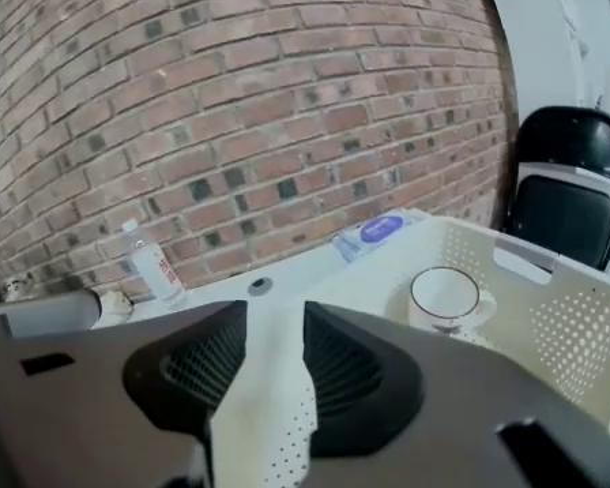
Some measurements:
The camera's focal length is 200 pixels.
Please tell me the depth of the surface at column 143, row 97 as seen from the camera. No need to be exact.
about 26 centimeters
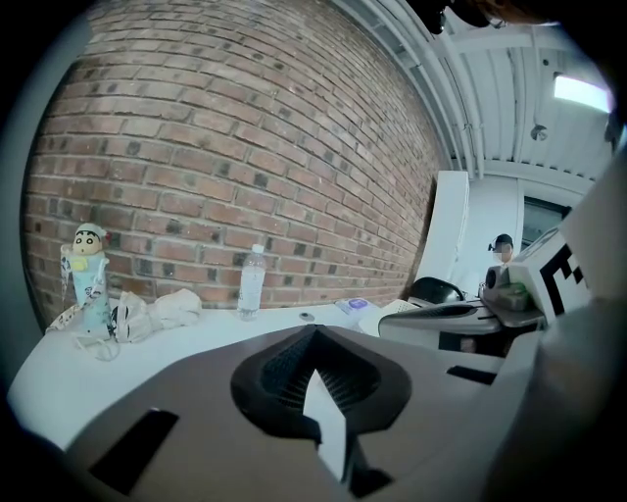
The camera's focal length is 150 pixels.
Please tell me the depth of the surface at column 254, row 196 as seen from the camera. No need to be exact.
about 38 centimeters
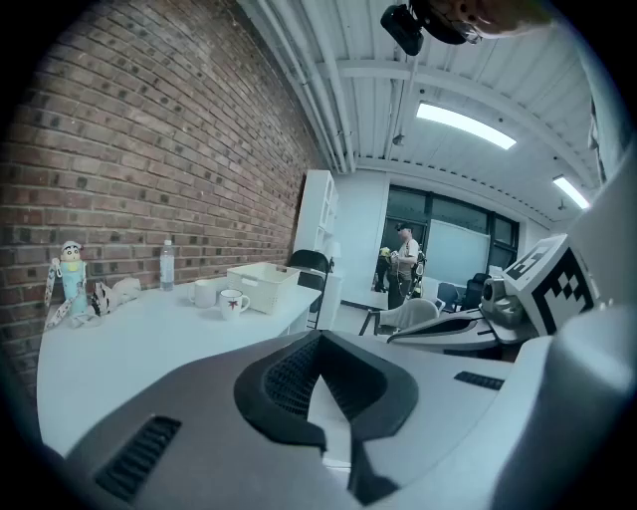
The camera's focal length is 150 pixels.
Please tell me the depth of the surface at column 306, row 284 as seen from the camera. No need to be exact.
about 161 centimeters
